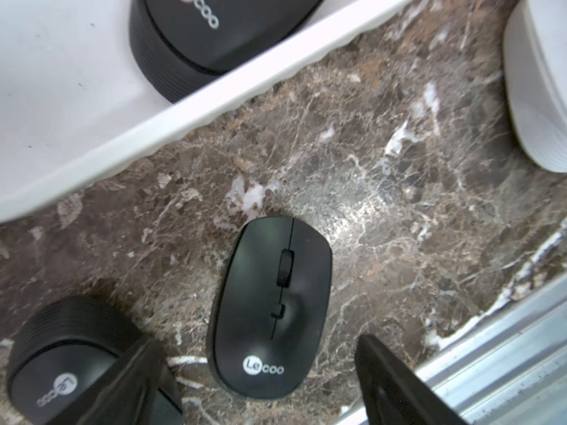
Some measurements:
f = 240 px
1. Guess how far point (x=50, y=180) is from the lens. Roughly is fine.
6 cm
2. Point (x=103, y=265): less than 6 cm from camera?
no
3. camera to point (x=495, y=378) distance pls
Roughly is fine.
18 cm
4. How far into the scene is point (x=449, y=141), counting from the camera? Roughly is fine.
15 cm
